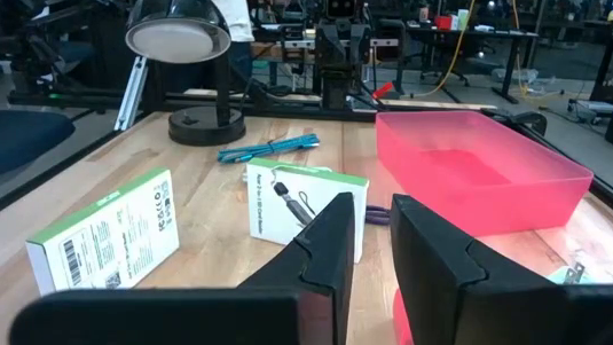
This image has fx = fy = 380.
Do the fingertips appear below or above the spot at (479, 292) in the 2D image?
In the 2D image, the fingertips are above the spot at (479, 292).
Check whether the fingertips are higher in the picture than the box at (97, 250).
Yes.
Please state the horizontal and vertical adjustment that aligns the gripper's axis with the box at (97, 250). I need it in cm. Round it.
It needs 19 cm to the left and 11 cm down.
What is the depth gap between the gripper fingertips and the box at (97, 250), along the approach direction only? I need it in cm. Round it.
Roughly 13 cm ahead of the tips.
